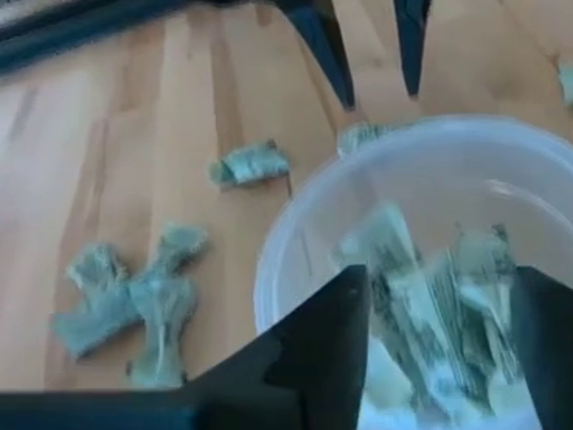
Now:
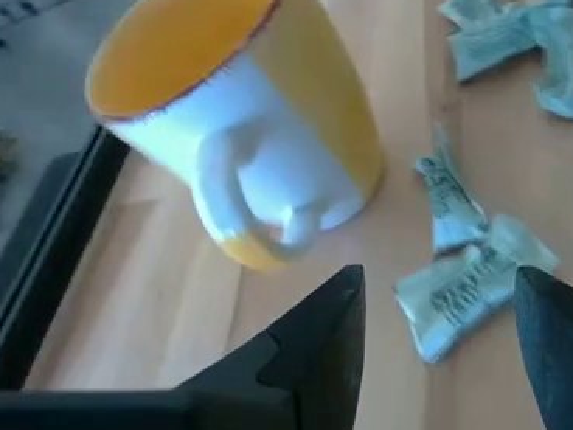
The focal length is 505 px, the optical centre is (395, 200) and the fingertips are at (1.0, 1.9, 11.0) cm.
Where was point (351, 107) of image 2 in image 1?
out of view
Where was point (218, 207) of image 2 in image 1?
out of view
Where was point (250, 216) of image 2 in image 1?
out of view
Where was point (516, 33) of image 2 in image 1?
[118, 308]
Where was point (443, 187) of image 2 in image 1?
out of view
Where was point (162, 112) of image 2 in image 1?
out of view
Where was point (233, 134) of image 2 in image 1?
out of view
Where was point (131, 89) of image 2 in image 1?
out of view
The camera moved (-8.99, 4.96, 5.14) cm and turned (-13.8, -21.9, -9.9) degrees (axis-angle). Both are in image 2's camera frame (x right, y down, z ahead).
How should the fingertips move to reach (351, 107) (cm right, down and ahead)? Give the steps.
In image 1: out of view, so can't triangulate
Depth ≈ 19.7 cm
Right of the camera = (x − centre x) × depth / focal length = (351 − 395) × 19.7 / 505 = -1.7 cm
Down from the camera = (y − centre y) × depth / focal length = (107 − 200) × 19.7 / 505 = -3.6 cm
From the fingertips = (right, down, depth) − fingertips = (-1.7, -3.6, 19.7) − (1.0, 1.9, 11.0) = (-2.7, -5.5, 8.7) cm
Would closing now pinch that exact spot? no
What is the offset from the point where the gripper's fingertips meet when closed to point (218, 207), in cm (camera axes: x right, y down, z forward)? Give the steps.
In image 1: out of view, so can't triangulate
Depth ≈ 15.0 cm
Right of the camera = (x − centre x) × depth / focal length = (218 − 395) × 15.0 / 505 = -5.3 cm
Down from the camera = (y − centre y) × depth / focal length = (207 − 200) × 15.0 / 505 = 0.2 cm
From the fingertips = (right, down, depth) − fingertips = (-5.3, 0.2, 15.0) − (1.0, 1.9, 11.0) = (-6.3, -1.7, 4.0) cm
Would closing now pinch that exact spot? no
